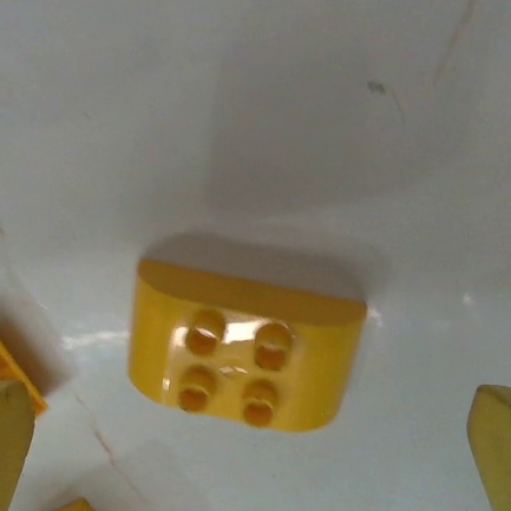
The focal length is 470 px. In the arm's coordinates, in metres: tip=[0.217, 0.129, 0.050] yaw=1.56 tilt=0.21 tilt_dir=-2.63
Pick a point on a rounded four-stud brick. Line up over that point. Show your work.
Rounded four-stud brick: pixel (248, 347)
Where the gripper would land: (260, 360)
Error right in the image ≈ -0.003 m
Error up in the image ≈ 0.002 m
Image right, in the arm's axes = (cos(yaw), sin(yaw)) = (cos(1.56), sin(1.56)) = (0.011, 1.000)
Image up, in the arm's axes = (-sin(yaw), cos(yaw)) = (-1.000, 0.011)
Move = error right × image right + error up × image up = -0.003 × (0.011, 1.000) + 0.002 × (-1.000, 0.011) = (-0.002, -0.003) m
Target = tip + move = (0.217, 0.129) + (-0.002, -0.003) = (0.215, 0.126) m
Length of the move = √((-0.002)² + (-0.003)²) = 0.004 m
Lined up before moving (within 0.02 m)? 0.004 < 0.02, so yes
